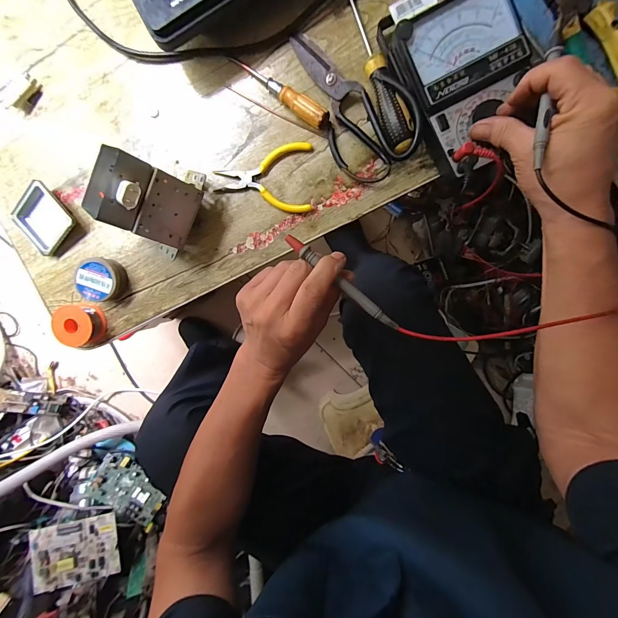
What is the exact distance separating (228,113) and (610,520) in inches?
21.10

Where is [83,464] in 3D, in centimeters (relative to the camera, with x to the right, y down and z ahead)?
(-67.0, 46.0, 91.5)

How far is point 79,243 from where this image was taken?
16.26 inches

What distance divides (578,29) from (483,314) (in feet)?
1.863

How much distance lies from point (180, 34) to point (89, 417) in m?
1.021

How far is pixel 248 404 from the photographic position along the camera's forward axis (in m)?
0.328

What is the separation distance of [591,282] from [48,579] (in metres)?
1.244

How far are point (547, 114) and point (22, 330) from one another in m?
1.300

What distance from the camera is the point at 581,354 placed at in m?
0.297

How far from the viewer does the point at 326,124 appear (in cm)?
36.1

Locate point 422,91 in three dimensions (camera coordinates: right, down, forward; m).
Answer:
(0.116, -0.223, 0.317)

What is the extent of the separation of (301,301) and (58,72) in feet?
1.454

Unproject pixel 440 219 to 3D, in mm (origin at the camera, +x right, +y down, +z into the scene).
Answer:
(326, -224, 766)

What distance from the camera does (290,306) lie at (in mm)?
271

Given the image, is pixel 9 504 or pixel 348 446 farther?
pixel 9 504

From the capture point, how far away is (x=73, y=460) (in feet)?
3.002

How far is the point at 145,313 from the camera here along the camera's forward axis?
1.371ft

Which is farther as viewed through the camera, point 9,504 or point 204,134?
point 9,504

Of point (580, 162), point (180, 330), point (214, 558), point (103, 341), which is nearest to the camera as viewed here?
point (580, 162)

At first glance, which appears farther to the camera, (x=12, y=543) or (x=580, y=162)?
(x=12, y=543)

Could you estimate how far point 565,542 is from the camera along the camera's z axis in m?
0.243

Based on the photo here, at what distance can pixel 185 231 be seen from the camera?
352 millimetres

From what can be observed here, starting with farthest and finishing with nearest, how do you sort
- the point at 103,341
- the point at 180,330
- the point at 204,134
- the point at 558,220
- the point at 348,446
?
1. the point at 180,330
2. the point at 348,446
3. the point at 103,341
4. the point at 204,134
5. the point at 558,220
